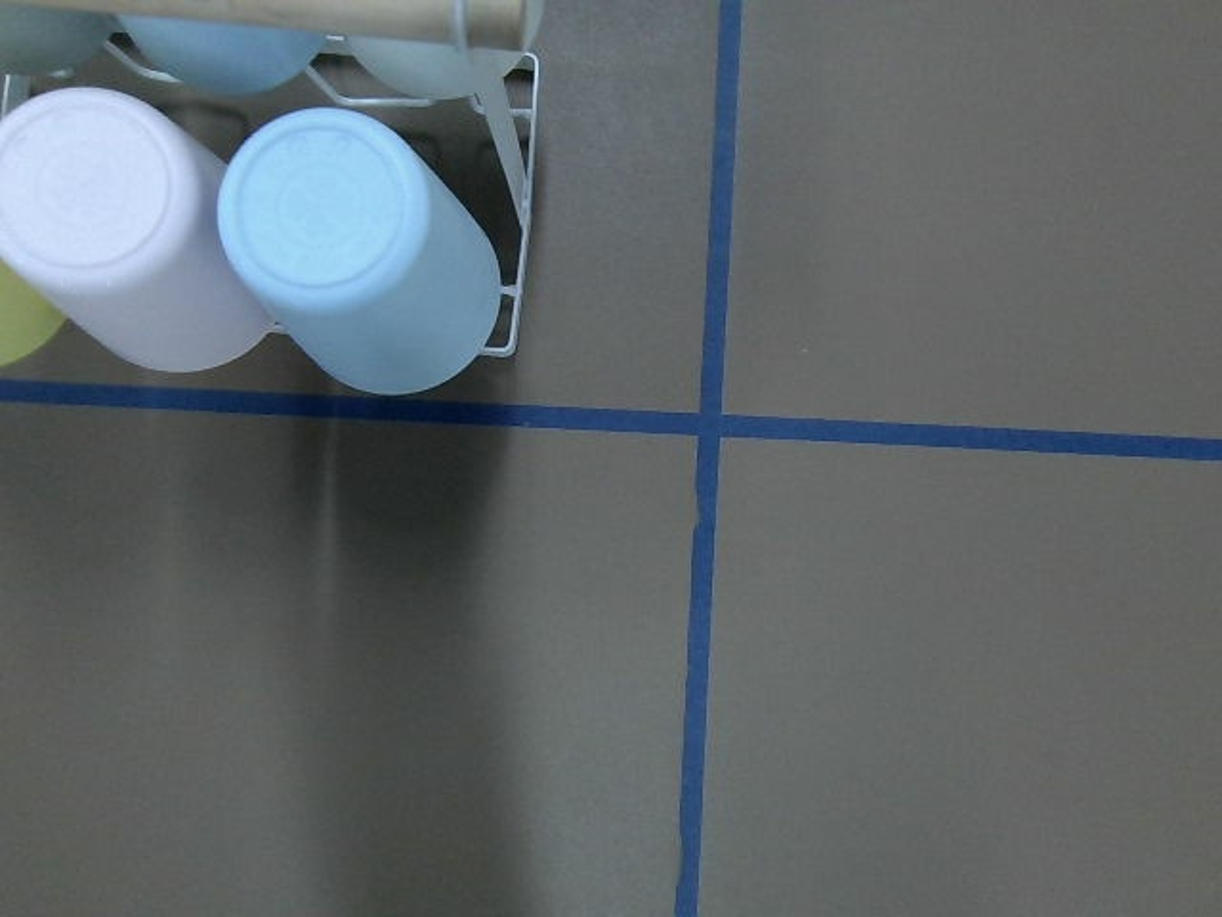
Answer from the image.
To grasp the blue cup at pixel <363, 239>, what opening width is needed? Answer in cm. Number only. 6.0
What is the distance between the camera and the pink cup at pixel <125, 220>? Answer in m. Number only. 0.233
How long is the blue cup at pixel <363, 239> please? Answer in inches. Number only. 3.8
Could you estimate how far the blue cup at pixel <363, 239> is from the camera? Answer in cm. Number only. 23.1
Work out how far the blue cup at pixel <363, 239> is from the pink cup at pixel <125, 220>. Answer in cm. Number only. 6.4
